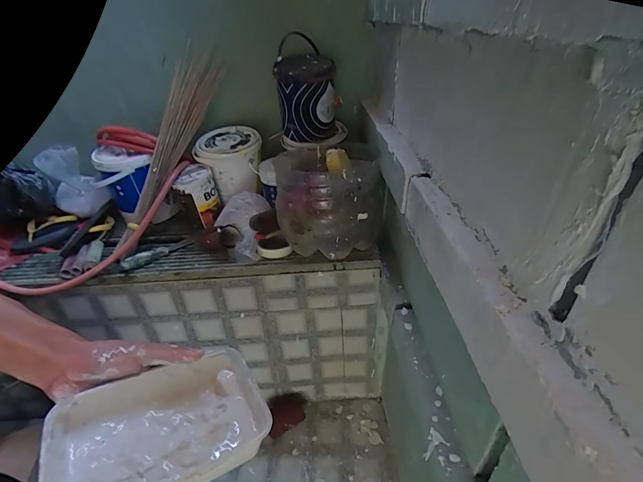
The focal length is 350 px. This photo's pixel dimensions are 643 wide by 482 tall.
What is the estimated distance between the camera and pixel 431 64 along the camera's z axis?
52.0 centimetres

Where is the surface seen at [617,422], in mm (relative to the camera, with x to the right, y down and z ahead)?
(180, 111, 211)

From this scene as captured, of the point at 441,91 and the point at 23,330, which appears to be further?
the point at 441,91

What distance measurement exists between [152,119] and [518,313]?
3.064 ft

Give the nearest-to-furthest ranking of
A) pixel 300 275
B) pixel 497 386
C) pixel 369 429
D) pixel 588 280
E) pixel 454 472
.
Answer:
pixel 588 280
pixel 497 386
pixel 454 472
pixel 300 275
pixel 369 429

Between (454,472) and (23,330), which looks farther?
(454,472)

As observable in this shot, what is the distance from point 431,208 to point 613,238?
0.854ft

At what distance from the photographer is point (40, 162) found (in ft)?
2.649

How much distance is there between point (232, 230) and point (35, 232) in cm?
53.5

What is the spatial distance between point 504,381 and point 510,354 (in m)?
0.028

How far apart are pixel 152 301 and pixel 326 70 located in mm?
693

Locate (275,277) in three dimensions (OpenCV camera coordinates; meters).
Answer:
(-0.106, 0.085, 0.804)

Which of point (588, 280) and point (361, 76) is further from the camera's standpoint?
point (361, 76)

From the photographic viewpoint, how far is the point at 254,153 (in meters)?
0.917

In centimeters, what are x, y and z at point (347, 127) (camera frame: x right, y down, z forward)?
(7.3, -31.6, 96.9)

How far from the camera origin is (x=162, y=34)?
2.923 feet

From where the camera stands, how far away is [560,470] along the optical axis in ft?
0.731

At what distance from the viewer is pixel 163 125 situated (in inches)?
33.86

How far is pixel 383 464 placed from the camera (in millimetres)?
932

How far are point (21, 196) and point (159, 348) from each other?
788 millimetres

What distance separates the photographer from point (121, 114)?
0.952 m

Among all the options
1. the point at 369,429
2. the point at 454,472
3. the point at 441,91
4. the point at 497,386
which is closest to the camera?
the point at 497,386

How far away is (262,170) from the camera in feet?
2.820
